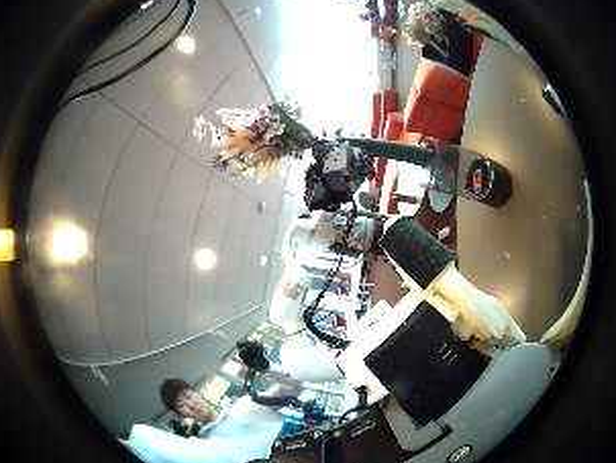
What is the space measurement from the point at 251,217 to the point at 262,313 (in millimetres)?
2082

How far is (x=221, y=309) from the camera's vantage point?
1974 mm

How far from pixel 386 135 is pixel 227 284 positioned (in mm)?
3395

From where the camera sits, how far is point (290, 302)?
0.410 meters

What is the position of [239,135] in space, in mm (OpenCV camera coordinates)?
(-157, -219, 299)

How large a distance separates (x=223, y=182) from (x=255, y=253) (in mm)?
1429

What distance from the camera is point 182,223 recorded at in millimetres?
1387

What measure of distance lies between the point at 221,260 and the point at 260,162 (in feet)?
6.832

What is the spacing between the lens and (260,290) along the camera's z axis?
2985mm

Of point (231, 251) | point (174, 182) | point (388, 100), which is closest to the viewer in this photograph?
point (174, 182)

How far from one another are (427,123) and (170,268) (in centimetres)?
298.3

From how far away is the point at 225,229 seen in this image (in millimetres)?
2035

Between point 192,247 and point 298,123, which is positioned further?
point 192,247

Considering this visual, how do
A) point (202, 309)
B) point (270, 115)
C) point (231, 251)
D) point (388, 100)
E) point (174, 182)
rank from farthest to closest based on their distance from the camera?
point (388, 100) > point (231, 251) > point (202, 309) > point (174, 182) > point (270, 115)

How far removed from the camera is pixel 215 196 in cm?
179.7

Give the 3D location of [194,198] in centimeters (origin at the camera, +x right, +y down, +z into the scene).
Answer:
(-130.1, -37.4, 150.6)

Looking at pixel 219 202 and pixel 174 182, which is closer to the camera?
pixel 174 182

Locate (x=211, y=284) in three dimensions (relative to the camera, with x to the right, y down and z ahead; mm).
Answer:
(-1310, 717, 1813)

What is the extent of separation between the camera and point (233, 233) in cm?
220.0

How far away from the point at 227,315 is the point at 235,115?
2649 mm

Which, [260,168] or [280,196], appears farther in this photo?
[280,196]

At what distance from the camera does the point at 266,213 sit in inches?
118.98

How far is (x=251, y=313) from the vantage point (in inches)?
106.96
